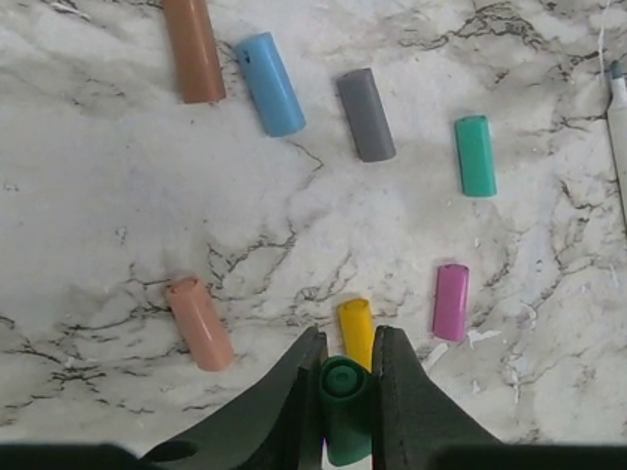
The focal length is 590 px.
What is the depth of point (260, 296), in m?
0.206
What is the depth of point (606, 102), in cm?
26.3
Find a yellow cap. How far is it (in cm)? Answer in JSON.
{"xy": [359, 327], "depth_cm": 22.1}
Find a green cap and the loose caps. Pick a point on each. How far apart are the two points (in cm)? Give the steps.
Green cap: at (344, 400), depth: about 12.1 cm
Loose caps: at (369, 115), depth: about 20.0 cm
Difference across the image: about 7.9 cm
Depth difference = 20.0 - 12.1 = 7.9 cm
Distance = sqrt(difference across the image^2 + depth difference^2) = sqrt(7.9^2 + 7.9^2) = 11.2 cm
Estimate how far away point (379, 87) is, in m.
0.207
